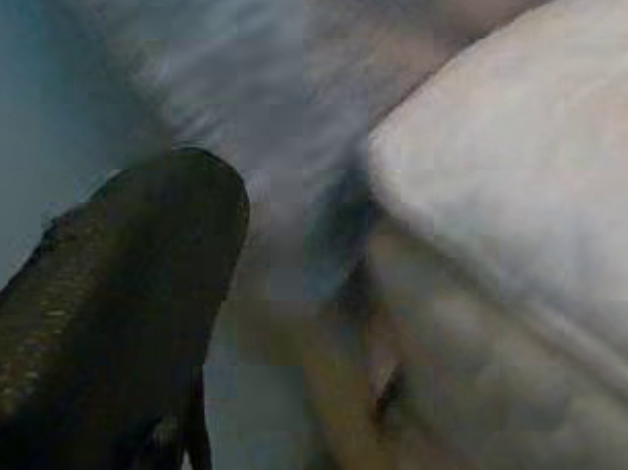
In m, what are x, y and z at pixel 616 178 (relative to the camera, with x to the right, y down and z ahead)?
(0.183, -0.033, 0.488)

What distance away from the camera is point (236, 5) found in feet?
1.81

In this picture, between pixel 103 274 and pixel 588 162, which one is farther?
pixel 588 162

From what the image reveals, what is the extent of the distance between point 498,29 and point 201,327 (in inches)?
24.73

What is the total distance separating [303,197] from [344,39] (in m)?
0.12

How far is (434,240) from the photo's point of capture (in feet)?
1.75

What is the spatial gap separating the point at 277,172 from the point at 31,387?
0.51 m

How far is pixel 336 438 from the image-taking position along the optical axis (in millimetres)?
845

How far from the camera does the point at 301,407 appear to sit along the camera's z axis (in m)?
0.91

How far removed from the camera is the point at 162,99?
541mm

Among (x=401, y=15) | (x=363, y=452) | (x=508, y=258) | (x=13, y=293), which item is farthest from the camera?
(x=363, y=452)

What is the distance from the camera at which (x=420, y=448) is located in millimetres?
730

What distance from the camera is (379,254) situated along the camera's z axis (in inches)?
23.24

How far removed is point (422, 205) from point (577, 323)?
0.13 metres

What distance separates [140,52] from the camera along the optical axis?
0.54 m

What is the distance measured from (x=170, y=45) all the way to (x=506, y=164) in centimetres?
22.7

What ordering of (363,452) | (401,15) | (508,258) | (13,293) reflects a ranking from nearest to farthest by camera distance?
(13,293) → (508,258) → (401,15) → (363,452)

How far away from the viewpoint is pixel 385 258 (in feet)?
1.92

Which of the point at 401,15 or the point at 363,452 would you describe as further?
the point at 363,452

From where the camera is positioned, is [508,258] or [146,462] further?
[508,258]

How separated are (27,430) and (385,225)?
51.3 cm

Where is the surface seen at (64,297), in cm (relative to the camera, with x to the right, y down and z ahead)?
(-2.0, 0.5, 7.2)

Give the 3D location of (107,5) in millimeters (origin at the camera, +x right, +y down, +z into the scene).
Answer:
(-125, -141, 522)
